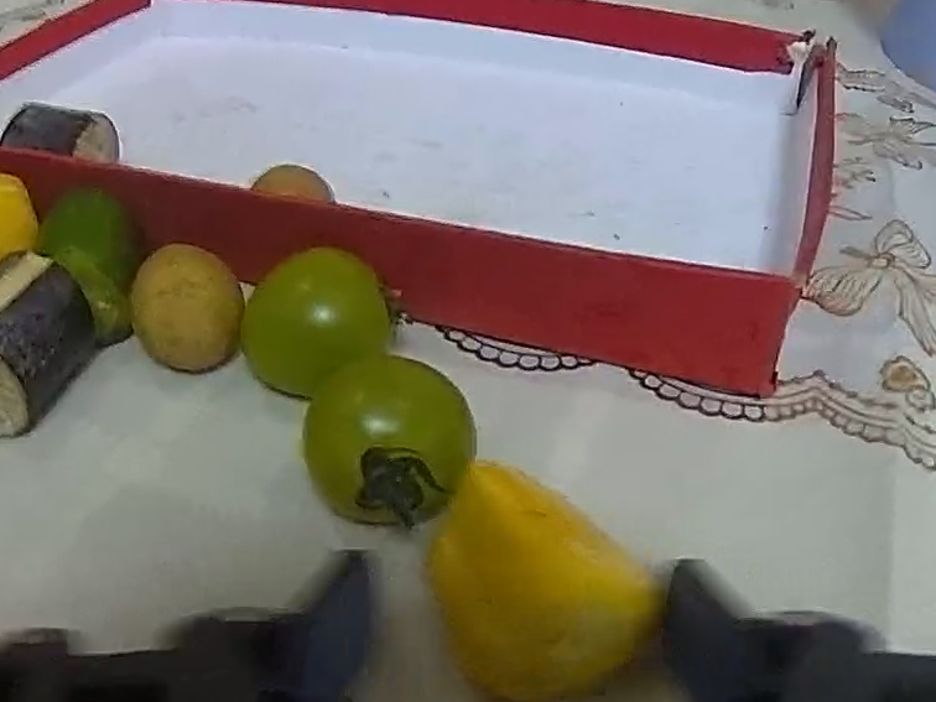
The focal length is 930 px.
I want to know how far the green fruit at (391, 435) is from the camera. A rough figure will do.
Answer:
Measured from the camera, the green fruit at (391, 435) is 17 centimeters away.
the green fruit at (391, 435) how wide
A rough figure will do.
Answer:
Side to side, the width of the green fruit at (391, 435) is about 3 centimeters.
